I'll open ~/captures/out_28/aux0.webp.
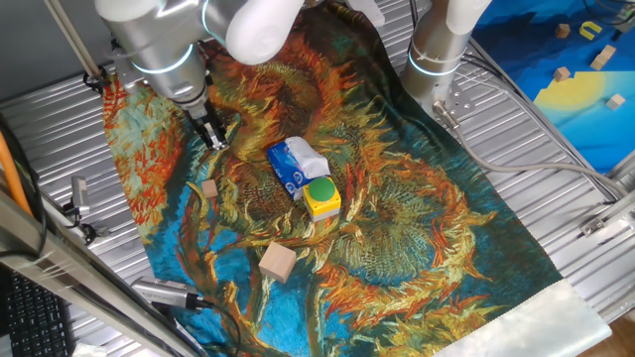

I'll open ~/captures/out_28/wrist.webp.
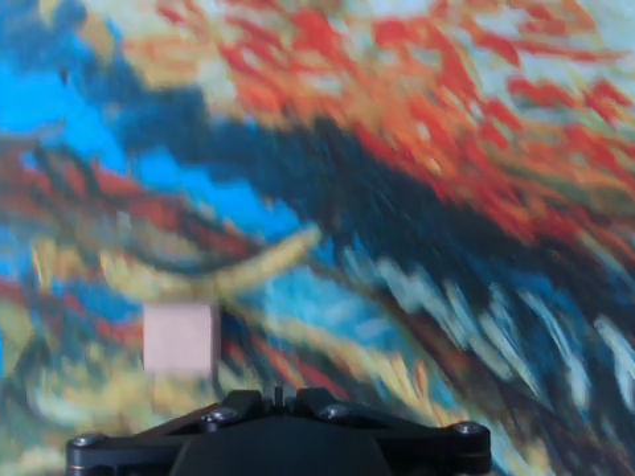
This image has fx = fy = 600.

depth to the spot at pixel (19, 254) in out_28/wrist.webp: 27.6 cm
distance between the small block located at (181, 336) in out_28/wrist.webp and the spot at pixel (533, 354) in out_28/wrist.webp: 16.6 cm
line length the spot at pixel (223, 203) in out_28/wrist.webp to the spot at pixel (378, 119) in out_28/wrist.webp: 8.3 cm
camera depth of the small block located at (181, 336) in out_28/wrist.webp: 25.7 cm
